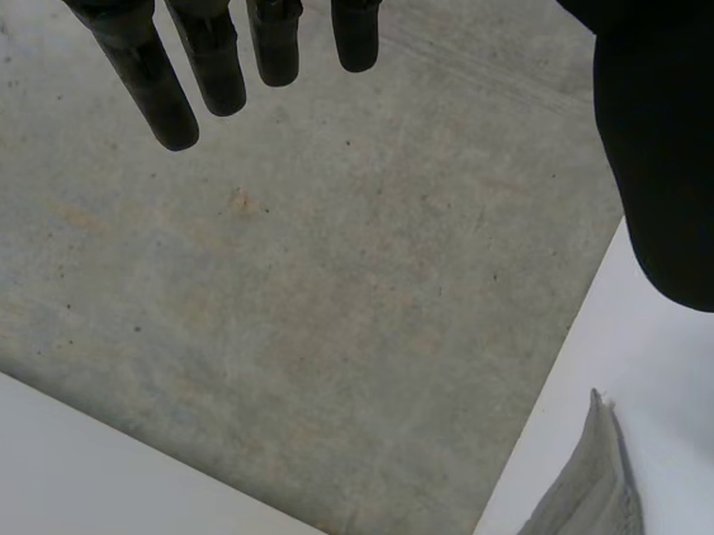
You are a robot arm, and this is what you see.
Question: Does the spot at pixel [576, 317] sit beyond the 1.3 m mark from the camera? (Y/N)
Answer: N

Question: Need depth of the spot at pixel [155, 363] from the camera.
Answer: Around 0.618 m

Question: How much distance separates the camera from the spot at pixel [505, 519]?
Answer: Around 0.507 m

